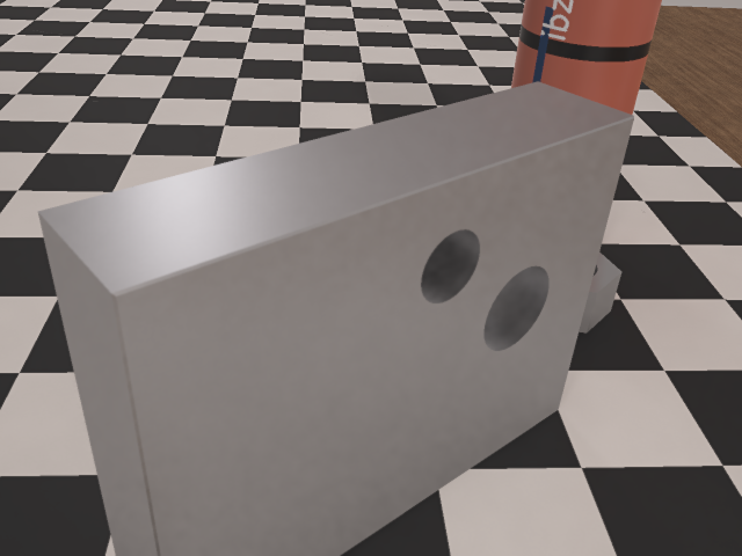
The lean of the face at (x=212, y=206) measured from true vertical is 90 degrees.
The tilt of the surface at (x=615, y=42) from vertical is 0 degrees.
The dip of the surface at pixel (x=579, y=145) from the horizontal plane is 90 degrees.
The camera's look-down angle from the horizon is 33 degrees.
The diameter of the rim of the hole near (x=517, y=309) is 1 in.
